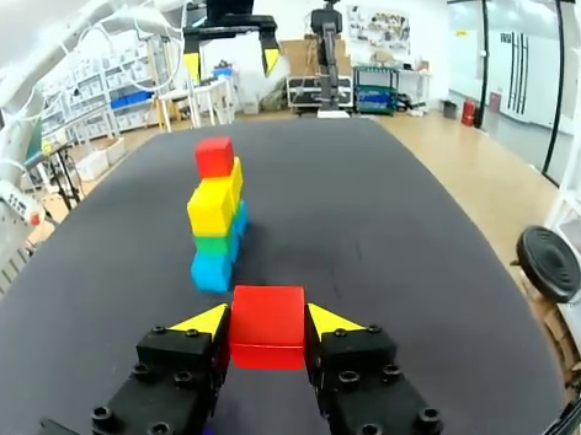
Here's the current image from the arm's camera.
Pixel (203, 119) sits 11.3 ft from the camera.
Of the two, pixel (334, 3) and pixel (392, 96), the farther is pixel (392, 96).
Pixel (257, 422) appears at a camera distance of 0.5 ft.
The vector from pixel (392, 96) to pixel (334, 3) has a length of 7.0 ft.
